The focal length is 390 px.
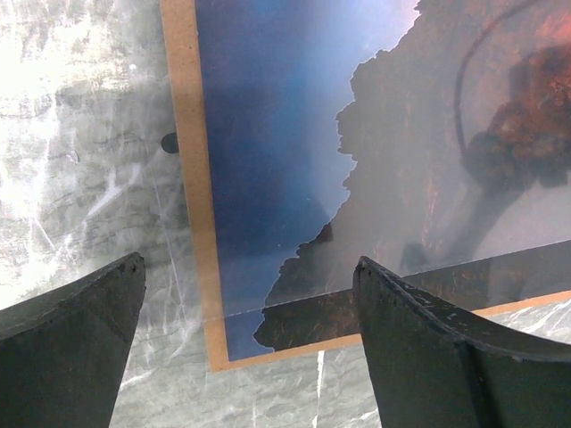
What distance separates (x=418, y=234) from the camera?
0.577ft

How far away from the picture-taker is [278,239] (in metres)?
0.16

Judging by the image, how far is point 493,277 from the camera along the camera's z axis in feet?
0.66

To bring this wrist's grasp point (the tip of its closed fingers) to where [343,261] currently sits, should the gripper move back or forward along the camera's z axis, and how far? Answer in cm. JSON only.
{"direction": "forward", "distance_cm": 2.2}

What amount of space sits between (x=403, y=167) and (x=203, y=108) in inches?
3.26

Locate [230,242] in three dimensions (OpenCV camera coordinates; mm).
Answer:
(-22, 11, 152)

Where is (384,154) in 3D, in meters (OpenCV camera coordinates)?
(0.039, -0.023, 0.154)

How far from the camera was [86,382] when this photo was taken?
0.317 ft

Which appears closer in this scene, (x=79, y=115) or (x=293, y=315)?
(x=79, y=115)

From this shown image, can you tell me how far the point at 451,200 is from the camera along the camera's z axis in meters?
0.17

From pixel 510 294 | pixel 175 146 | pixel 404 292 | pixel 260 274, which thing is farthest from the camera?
pixel 510 294

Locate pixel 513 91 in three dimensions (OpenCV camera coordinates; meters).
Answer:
(0.091, -0.049, 0.159)

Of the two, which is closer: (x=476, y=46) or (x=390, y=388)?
(x=390, y=388)

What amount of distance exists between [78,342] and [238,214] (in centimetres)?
7.2

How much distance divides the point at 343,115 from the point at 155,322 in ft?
0.38

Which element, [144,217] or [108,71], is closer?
[108,71]

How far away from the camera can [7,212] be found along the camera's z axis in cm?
12.7

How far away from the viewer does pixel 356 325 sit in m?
0.19

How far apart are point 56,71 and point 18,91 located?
0.52 inches

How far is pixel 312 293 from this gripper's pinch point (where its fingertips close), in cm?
4.0

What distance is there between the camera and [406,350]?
94 mm

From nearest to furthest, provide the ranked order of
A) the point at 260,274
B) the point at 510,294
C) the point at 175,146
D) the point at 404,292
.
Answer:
the point at 404,292
the point at 175,146
the point at 260,274
the point at 510,294

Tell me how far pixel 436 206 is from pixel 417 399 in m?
0.10

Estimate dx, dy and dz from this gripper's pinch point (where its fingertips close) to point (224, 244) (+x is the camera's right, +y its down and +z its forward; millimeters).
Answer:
(-10, -6, 3)

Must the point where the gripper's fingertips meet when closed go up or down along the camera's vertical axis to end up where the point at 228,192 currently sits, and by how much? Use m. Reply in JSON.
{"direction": "up", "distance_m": 0.027}

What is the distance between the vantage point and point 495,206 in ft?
0.59

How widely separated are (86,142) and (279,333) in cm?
11.5
